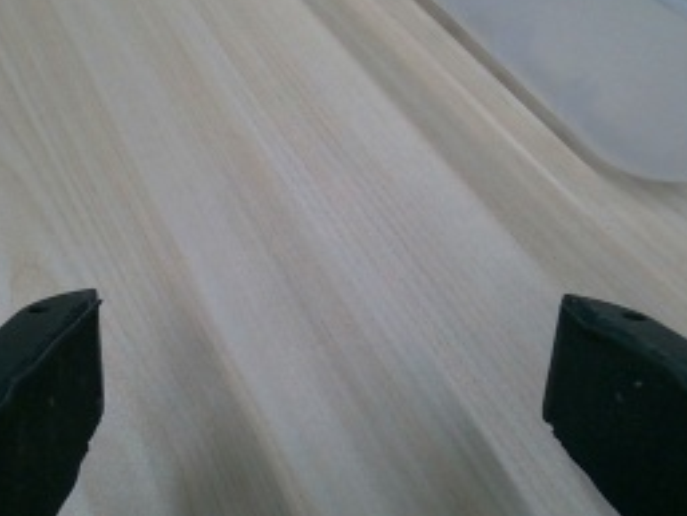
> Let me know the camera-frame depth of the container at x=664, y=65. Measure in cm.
12.5 cm
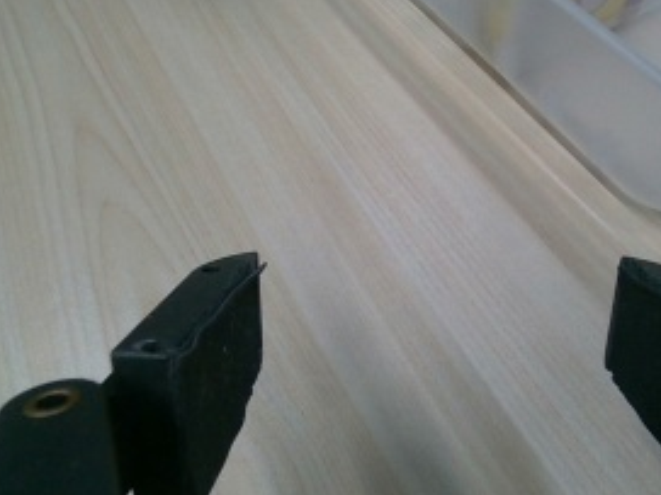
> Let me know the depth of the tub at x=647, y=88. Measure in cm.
12.2 cm
